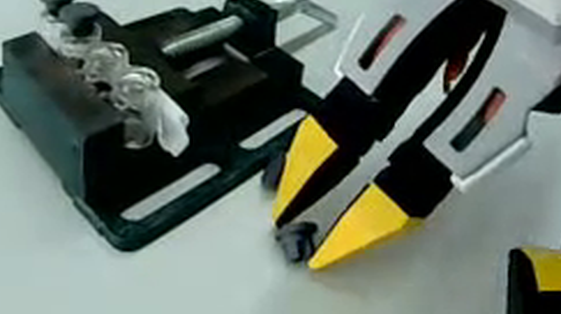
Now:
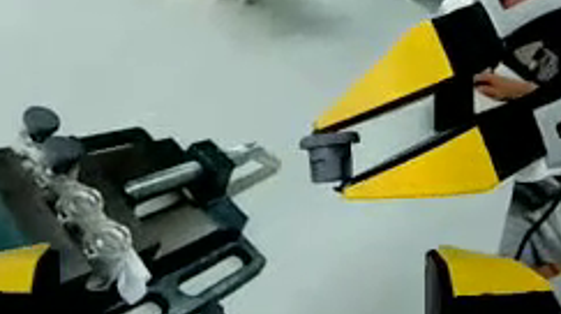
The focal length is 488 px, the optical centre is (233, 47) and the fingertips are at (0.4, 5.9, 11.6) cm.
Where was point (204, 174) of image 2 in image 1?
[245, 26]
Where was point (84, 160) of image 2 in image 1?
[113, 29]
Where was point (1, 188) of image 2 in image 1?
[30, 69]
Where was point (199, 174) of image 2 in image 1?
[240, 27]
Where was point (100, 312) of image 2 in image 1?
[155, 178]
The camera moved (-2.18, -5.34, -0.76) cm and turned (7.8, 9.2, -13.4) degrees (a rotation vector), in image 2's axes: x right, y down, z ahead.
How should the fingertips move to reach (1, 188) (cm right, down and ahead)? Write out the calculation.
Same point in image 1: (30, 69)
Lens distortion: too large to triangulate
Estimated depth: about 19.2 cm
Right of the camera: about -10.3 cm
Down from the camera: about 6.3 cm
Offset = (right, down, depth) - fingertips = (-10.3, 6.3, 19.2) - (0.4, 5.9, 11.6) = (-10.7, 0.4, 7.6) cm
Between the fingers? no
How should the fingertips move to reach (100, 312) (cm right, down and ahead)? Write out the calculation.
Same point in image 1: (155, 178)
Lens distortion: too large to triangulate
Estimated depth: about 20.1 cm
Right of the camera: about -6.4 cm
Down from the camera: about 12.7 cm
Offset = (right, down, depth) - fingertips = (-6.4, 12.7, 20.1) - (0.4, 5.9, 11.6) = (-6.8, 6.8, 8.5) cm
Between the fingers? no
